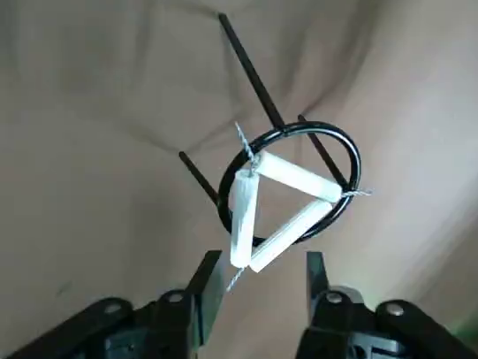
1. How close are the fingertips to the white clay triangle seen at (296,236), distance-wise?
0.034 m
